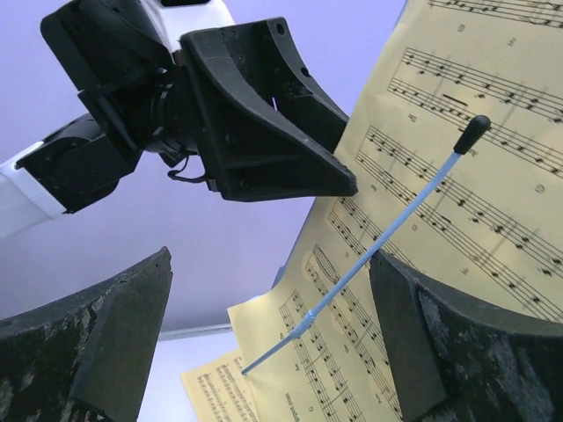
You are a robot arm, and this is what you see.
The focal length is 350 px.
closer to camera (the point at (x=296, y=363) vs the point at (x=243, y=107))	the point at (x=243, y=107)
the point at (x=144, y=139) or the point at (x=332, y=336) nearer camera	the point at (x=332, y=336)
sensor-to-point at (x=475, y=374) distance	6.8 cm
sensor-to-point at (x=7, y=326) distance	7.3 cm
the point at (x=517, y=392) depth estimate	5.9 cm
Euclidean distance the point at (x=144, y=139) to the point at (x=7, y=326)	20.8 cm
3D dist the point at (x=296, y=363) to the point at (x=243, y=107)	15.8 cm
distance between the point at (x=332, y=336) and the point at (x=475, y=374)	14.1 cm
